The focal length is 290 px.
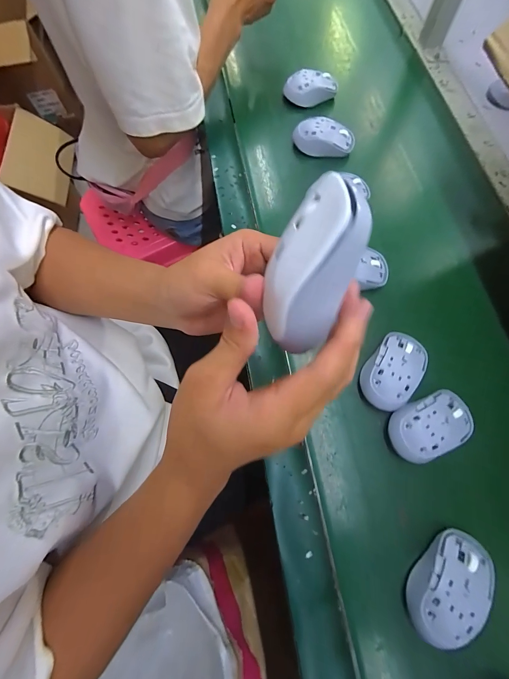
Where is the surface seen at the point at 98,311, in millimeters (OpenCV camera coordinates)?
(-174, -31, 332)

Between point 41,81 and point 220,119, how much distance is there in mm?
1081

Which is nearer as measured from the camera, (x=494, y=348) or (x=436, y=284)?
(x=494, y=348)

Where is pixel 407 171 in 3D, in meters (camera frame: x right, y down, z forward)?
(0.266, -0.289, 0.499)

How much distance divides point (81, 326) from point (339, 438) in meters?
0.348

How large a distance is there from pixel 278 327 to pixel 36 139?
1405 mm

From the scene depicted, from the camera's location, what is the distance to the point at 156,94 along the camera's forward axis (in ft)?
1.277

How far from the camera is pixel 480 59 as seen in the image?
0.571m

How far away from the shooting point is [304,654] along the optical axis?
0.267 metres

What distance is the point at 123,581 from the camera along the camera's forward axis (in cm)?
24.3

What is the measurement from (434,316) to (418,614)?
346 mm

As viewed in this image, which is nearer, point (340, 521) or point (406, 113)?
point (340, 521)

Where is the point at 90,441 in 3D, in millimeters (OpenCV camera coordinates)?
(-173, 108, 312)

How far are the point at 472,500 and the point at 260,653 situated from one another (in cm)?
42.6

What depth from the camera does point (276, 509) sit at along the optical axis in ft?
1.030

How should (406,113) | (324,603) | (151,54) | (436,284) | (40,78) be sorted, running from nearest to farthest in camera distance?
(324,603), (151,54), (436,284), (406,113), (40,78)

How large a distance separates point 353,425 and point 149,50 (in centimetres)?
50.8

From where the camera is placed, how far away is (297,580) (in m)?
0.290

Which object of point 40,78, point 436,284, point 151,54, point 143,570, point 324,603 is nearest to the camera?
point 143,570

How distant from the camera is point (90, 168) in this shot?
25.31 inches

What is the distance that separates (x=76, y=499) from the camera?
0.250 meters

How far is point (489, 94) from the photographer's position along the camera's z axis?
1.779 feet

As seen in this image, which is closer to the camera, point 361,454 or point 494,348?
point 361,454
